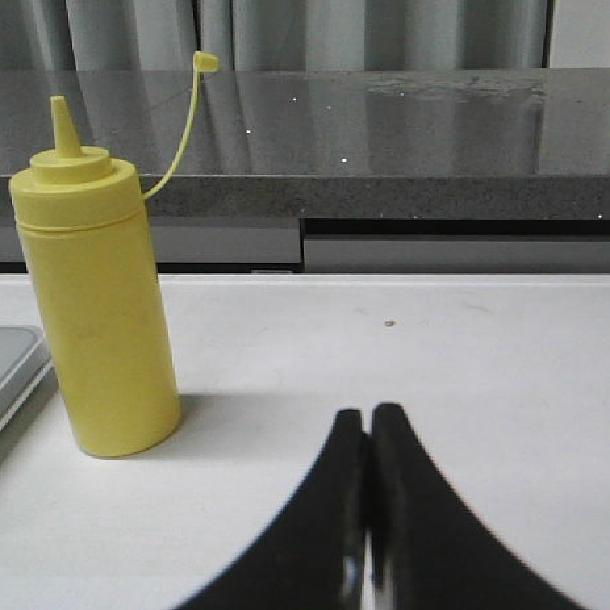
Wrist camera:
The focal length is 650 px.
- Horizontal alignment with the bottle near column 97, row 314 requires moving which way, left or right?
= left
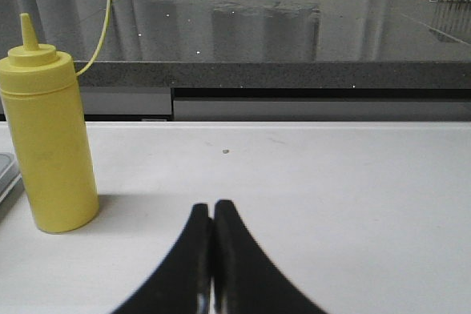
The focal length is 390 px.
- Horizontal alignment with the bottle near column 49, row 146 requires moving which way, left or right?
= left
